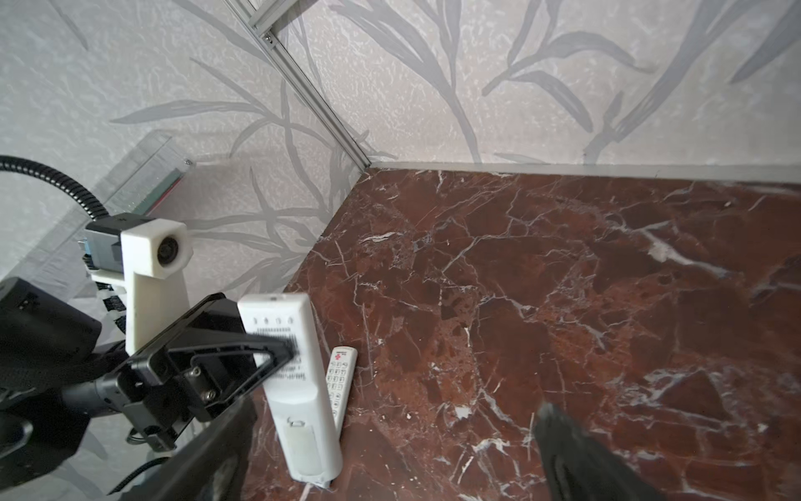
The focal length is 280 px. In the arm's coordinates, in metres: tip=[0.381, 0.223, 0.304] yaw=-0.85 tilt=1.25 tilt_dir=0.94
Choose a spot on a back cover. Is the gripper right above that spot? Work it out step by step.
Back cover: pixel (301, 443)
Spot straight below the gripper: (545, 479)
Gap right in the picture ≈ -0.151 m
Gap up in the picture ≈ 0.019 m
Picture right, in the arm's axes = (cos(yaw), sin(yaw)) = (cos(-0.85), sin(-0.85)) = (0.660, -0.751)
Picture up, in the arm's axes = (-sin(yaw), cos(yaw)) = (0.751, 0.660)
Move = gap right · picture right + gap up · picture up = -0.151 · (0.660, -0.751) + 0.019 · (0.751, 0.660) = (-0.085, 0.126) m
Target = tip + move = (0.381, 0.223) + (-0.085, 0.126) = (0.296, 0.349) m
Distance to move = √((-0.085)² + 0.126²) = 0.152 m
Lined up (within 0.02 m)? 0.152 ≥ 0.02, so no
